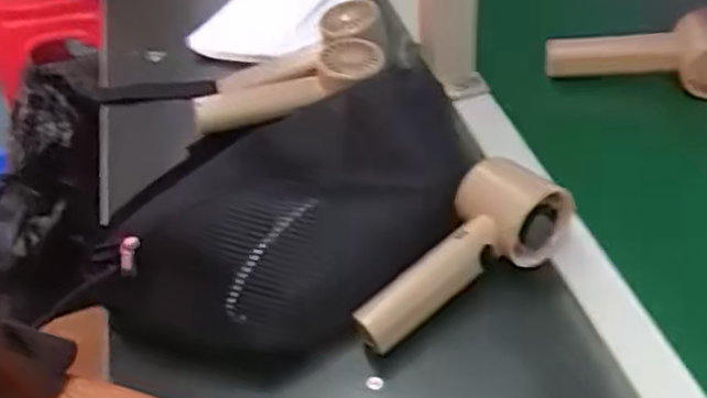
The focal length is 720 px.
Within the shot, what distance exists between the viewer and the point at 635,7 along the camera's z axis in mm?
1232

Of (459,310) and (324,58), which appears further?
(324,58)

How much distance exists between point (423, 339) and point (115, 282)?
0.20 metres

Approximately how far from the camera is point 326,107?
563 mm

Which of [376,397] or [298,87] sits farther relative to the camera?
[298,87]

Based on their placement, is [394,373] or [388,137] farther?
[388,137]

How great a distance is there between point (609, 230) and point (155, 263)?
364 mm

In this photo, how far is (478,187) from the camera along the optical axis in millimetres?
477

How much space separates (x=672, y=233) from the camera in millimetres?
583

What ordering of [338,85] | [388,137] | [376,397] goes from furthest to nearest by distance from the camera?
[338,85], [388,137], [376,397]

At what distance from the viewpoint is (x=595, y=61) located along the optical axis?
61.7cm

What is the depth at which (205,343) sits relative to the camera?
0.46 metres

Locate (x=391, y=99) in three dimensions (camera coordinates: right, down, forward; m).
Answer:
(0.029, -0.077, 0.555)

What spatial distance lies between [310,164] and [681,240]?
0.31 meters

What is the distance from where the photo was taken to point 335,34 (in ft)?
2.06

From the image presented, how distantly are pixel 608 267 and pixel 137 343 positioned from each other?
31.1 centimetres

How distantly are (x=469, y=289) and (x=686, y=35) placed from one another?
303mm

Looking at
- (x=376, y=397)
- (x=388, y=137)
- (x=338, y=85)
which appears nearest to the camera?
(x=376, y=397)

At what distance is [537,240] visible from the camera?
483 millimetres

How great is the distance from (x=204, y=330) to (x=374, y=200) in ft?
0.45

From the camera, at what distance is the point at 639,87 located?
614 millimetres

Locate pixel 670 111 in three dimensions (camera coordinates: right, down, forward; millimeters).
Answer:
(261, -72, 596)

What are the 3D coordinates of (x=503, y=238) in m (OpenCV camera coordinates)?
(0.096, 0.025, 0.463)
